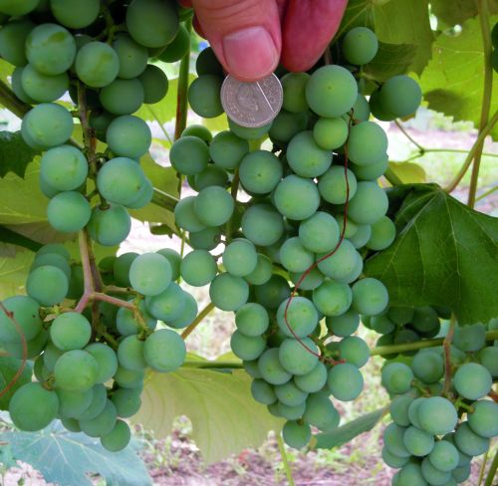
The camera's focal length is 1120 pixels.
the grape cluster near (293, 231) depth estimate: 34 centimeters
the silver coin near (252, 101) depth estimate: 32 centimeters
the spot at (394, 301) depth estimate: 38 centimeters
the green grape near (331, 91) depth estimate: 31 centimeters
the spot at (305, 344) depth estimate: 34 centimeters
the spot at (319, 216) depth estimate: 32 centimeters
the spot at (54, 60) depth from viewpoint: 30 centimeters
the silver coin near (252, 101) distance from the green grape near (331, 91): 2 centimeters
